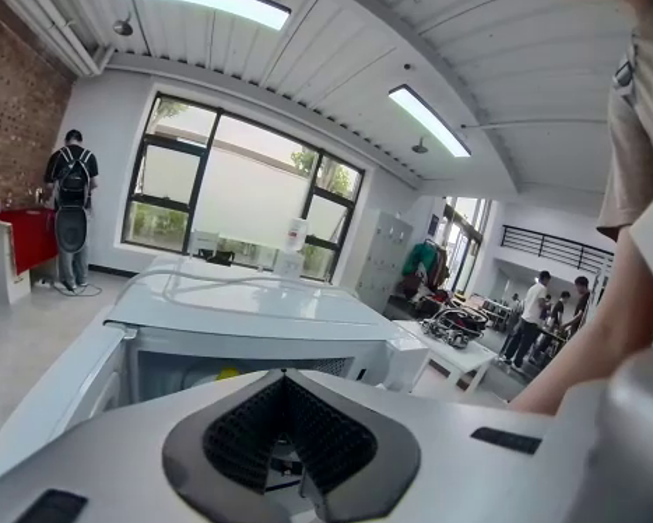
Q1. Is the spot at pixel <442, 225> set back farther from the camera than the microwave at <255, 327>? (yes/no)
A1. yes

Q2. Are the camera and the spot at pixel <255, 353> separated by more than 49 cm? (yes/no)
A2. no

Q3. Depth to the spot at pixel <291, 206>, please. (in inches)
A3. 131.5 in

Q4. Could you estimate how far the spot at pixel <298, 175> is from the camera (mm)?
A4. 3268 mm

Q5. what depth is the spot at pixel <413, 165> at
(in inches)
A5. 144.1 in

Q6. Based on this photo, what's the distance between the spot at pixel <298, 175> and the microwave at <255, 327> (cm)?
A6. 339.4 cm

